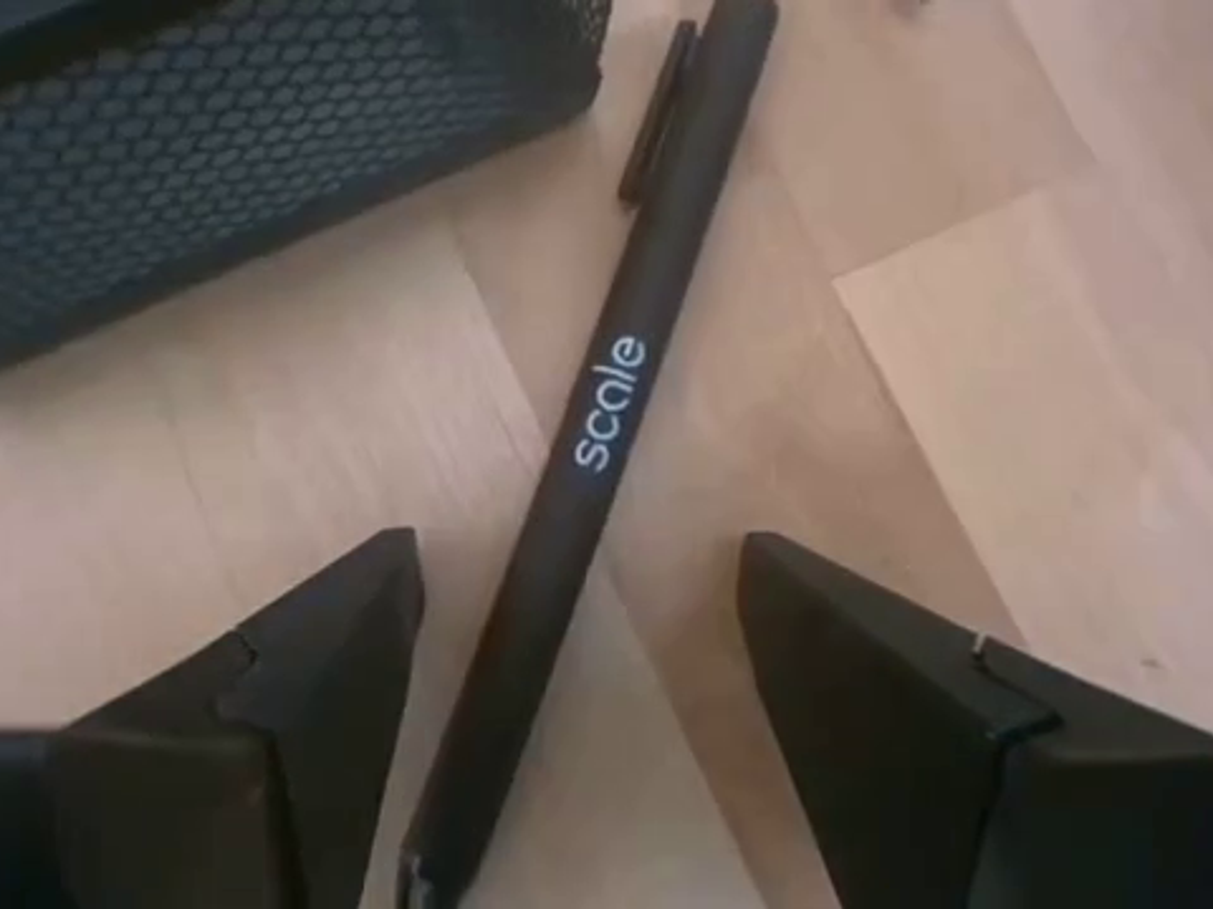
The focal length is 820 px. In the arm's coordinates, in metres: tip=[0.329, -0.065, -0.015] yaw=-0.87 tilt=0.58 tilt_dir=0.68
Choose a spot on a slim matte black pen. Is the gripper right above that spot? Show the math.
Slim matte black pen: pixel (587, 455)
Spot straight below the gripper: (582, 591)
Offset right in the picture ≈ -0.001 m
Offset up in the picture ≈ 0.016 m
Picture right, in the arm's axes = (cos(yaw), sin(yaw)) = (cos(-0.87), sin(-0.87)) = (0.645, -0.764)
Picture up, in the arm's axes = (-sin(yaw), cos(yaw)) = (0.764, 0.645)
Move = offset right × picture right + offset up × picture up = -0.001 × (0.645, -0.764) + 0.016 × (0.764, 0.645) = (0.012, 0.011) m
Target = tip + move = (0.329, -0.065) + (0.012, 0.011) = (0.341, -0.054) m
Length of the move = √(0.012² + 0.011²) = 0.016 m
Lined up (within 0.02 m)? 0.016 < 0.02, so yes
